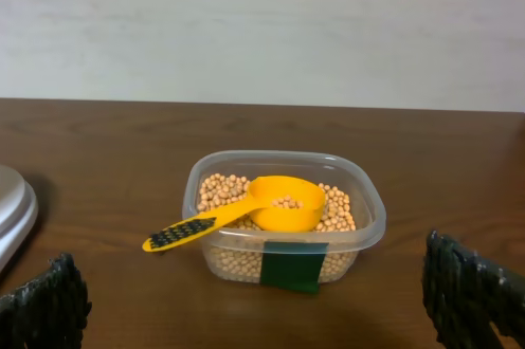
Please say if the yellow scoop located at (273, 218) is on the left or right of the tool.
Right.
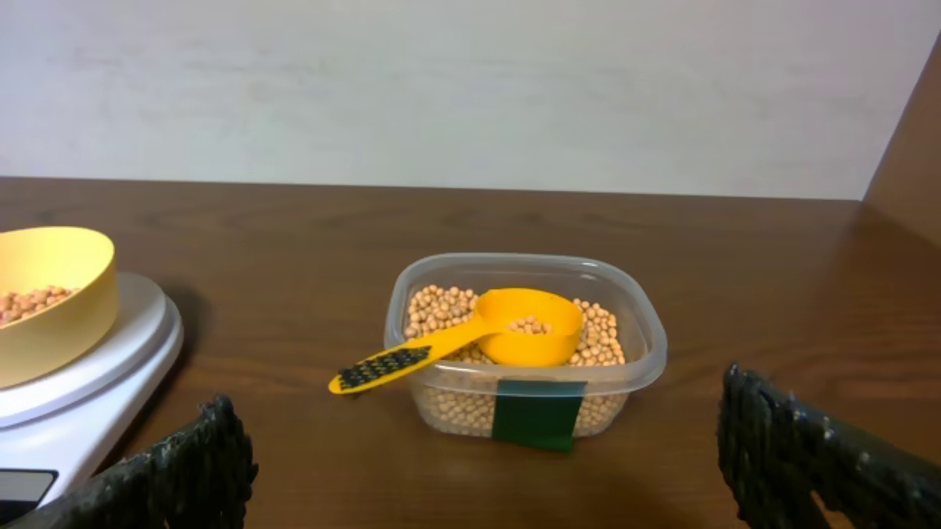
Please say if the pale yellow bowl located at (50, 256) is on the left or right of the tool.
Left.
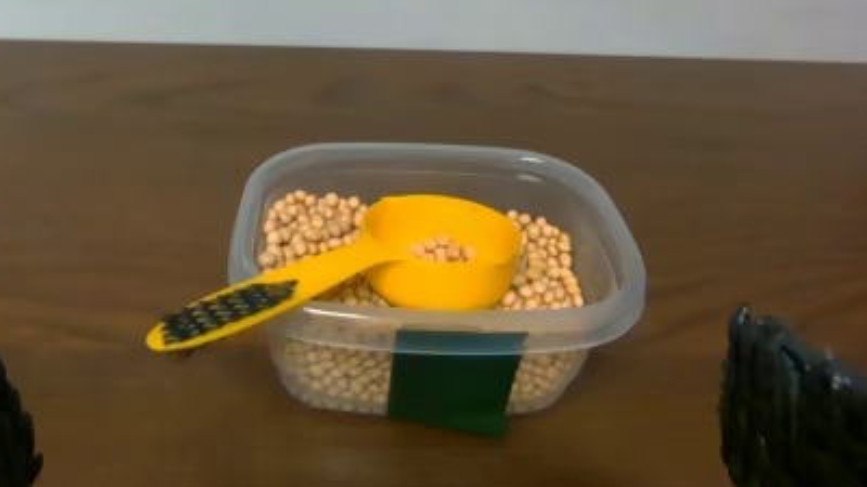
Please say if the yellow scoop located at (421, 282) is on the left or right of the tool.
Right.
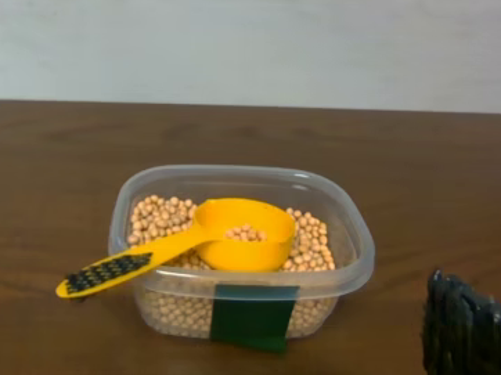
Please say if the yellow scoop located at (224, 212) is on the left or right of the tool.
Right.
